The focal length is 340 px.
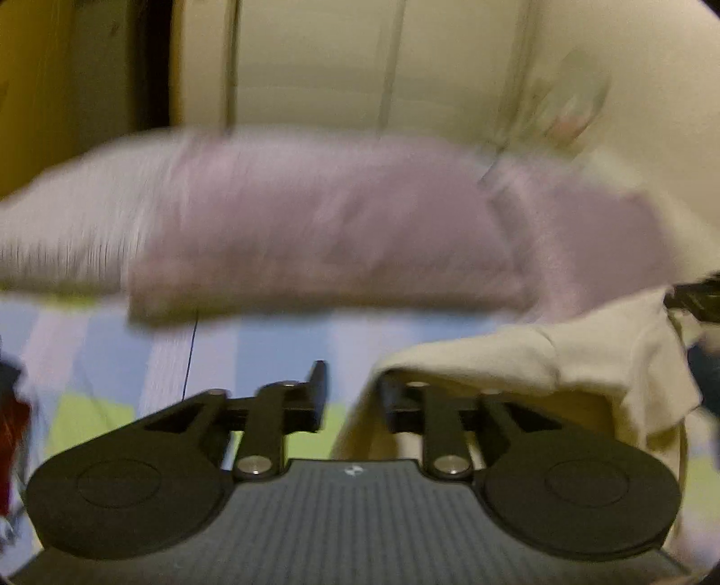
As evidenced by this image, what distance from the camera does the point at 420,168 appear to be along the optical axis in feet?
2.17

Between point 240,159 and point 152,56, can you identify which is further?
point 152,56

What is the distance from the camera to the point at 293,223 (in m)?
0.53

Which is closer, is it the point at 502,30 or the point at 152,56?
the point at 502,30

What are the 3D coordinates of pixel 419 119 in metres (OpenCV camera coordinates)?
(0.401, -1.073, 1.871)

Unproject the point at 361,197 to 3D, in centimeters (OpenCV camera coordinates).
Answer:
(1.0, -16.9, 58.7)

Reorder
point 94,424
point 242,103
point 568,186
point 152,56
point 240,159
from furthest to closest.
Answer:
point 152,56 > point 242,103 > point 568,186 > point 240,159 > point 94,424

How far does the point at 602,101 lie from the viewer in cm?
112.2

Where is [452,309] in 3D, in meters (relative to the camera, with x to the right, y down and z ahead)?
(0.190, 0.036, 0.635)

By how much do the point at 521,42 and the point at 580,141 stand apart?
86.6 centimetres

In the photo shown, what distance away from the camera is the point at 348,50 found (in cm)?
154.2

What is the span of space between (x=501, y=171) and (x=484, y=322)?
39.1cm

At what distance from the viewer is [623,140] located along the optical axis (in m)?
1.06

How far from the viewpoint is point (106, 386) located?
40.6 centimetres

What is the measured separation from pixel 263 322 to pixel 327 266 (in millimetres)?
147

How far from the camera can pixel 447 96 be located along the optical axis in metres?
1.78

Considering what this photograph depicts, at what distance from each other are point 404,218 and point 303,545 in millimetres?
574

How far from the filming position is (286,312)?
1.895 feet

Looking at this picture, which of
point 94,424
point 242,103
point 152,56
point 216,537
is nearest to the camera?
point 216,537

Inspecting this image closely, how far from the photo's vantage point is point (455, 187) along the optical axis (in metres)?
0.65

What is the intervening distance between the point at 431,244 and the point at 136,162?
31.32 inches

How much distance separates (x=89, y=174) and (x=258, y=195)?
1.965 feet

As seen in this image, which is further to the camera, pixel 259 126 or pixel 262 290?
pixel 259 126
